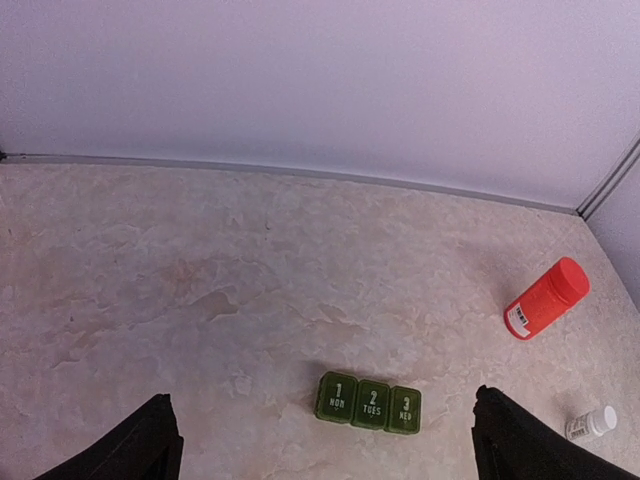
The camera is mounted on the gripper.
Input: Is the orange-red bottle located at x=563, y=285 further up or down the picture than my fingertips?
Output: In the picture, the orange-red bottle located at x=563, y=285 appears further up.
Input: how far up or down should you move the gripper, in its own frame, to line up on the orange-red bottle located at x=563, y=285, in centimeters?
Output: The gripper should go 9 cm down.
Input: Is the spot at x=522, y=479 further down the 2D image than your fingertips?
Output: Yes.
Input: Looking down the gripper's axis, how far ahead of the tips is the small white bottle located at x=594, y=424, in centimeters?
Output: 9 cm.
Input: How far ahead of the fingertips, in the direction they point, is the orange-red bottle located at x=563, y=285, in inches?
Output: 8 in in the pointing direction.
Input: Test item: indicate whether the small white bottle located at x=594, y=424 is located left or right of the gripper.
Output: I'd say right.
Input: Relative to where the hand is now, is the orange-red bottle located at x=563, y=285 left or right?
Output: Looks like right.
